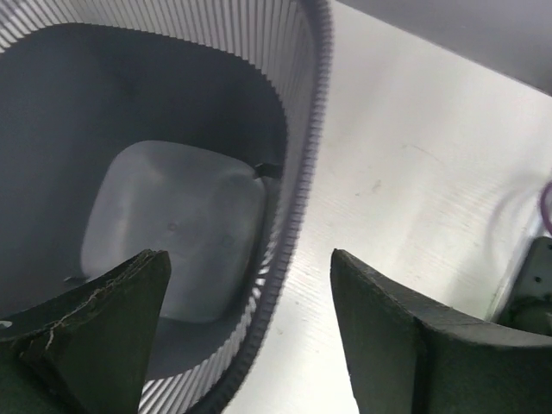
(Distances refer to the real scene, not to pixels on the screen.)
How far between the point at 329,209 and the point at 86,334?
14.87 inches

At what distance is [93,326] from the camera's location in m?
0.078

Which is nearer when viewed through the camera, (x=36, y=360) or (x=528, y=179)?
(x=36, y=360)

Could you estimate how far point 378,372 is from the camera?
9.3cm

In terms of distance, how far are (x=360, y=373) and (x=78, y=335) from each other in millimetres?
76

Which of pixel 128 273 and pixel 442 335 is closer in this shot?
pixel 442 335

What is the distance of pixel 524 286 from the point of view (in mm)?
421

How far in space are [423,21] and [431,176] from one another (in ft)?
0.682

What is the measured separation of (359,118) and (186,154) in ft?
0.693

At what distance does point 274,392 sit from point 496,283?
27.3 centimetres

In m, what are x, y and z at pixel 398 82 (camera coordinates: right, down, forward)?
(0.149, -0.152, 0.477)

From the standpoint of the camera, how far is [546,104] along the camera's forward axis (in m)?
0.481

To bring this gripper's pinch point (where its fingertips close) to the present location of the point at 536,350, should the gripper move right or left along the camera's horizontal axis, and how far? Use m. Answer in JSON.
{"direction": "right", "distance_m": 0.043}

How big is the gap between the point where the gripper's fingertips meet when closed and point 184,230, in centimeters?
28.4

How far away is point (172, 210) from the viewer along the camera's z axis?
420 millimetres

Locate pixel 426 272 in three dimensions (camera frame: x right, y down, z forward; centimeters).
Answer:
(16.7, 7.5, 42.9)

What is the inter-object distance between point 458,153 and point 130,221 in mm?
391

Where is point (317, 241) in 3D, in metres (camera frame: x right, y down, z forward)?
(0.046, 0.042, 0.430)

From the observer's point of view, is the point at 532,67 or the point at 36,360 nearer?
the point at 36,360

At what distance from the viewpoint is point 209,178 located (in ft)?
1.402

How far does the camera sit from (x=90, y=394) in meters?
0.077

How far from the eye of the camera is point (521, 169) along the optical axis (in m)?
0.462

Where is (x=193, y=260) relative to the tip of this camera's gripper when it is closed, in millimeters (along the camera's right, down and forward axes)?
(-79, 36, 263)

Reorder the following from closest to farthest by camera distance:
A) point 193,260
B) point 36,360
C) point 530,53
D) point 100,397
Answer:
1. point 36,360
2. point 100,397
3. point 193,260
4. point 530,53

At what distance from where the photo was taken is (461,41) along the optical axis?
497 millimetres

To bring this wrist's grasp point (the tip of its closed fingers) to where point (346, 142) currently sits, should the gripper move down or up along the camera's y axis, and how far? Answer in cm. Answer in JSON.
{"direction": "up", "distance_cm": 10.0}

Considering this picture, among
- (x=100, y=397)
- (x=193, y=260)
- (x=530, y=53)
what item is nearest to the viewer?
(x=100, y=397)
